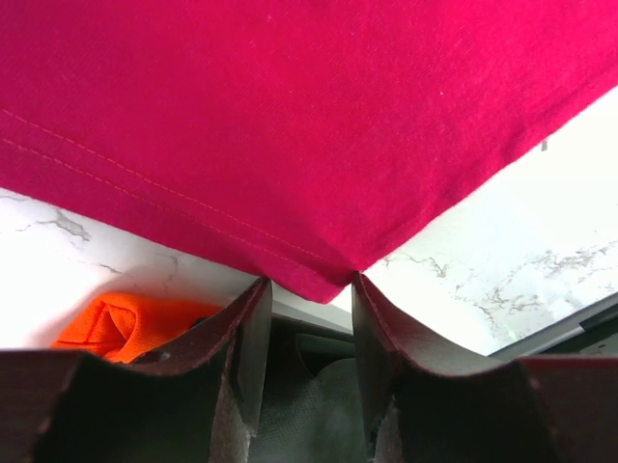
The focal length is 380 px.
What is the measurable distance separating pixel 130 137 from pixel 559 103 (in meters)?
0.120

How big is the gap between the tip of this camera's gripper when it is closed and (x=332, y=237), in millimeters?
24

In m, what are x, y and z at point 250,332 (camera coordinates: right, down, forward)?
(-0.016, 0.025, 0.097)

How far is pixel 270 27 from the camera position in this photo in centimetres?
8.0

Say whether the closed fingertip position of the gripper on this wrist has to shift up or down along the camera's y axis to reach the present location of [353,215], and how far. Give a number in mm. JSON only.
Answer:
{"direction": "up", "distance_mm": 24}

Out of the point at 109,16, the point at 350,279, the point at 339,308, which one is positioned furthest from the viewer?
the point at 339,308

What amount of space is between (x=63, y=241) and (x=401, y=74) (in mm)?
107

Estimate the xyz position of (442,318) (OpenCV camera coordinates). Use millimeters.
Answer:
(72, 48, 211)

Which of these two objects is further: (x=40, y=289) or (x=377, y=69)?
(x=40, y=289)

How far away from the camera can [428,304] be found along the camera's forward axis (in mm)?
195

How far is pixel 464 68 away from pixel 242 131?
5.9cm

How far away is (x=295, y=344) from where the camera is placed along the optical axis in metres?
0.143

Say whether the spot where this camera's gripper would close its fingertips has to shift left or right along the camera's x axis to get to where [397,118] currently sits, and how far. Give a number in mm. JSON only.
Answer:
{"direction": "right", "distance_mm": 24}

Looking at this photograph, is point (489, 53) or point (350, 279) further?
point (350, 279)

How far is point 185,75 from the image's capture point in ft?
0.274

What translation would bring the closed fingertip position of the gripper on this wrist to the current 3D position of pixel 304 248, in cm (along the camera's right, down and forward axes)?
(-0.2, -1.3, -1.3)

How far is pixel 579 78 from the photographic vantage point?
106 mm

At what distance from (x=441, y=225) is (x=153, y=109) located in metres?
0.108

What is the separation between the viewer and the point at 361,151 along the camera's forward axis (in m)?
0.110

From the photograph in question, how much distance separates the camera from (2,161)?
8.8cm

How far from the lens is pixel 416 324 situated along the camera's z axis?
9.4 centimetres

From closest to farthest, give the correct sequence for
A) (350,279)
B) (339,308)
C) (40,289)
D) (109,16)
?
(109,16) < (40,289) < (350,279) < (339,308)

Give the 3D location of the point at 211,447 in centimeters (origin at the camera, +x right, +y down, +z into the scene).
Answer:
(-1.9, 4.0, 7.0)

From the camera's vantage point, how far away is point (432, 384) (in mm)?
47

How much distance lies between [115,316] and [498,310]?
199 millimetres

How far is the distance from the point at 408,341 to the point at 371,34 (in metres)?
0.069

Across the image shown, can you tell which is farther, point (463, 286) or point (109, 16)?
point (463, 286)
